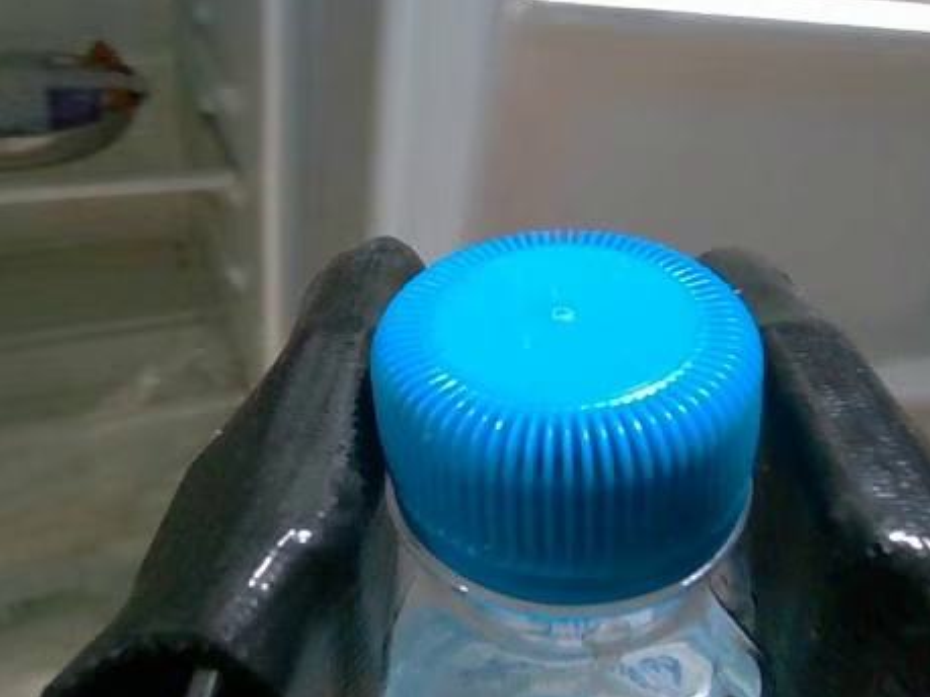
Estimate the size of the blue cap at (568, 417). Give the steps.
True size ≈ 3.1 cm
Edges: (377, 417), (758, 417)
Size in pixels = 758 − 377 = 381 px
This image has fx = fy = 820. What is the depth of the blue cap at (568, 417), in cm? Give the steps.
Distance = focal length × true size ÷ size in pixels = 820 × 3.1 ÷ 381 = 6.7 cm
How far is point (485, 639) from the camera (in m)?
0.068
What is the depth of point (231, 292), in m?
0.569
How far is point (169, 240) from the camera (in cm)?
79.6
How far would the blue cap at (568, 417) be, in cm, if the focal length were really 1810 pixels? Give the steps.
Distance = focal length × true size ÷ size in pixels = 1810 × 3.1 ÷ 381 = 14.7 cm
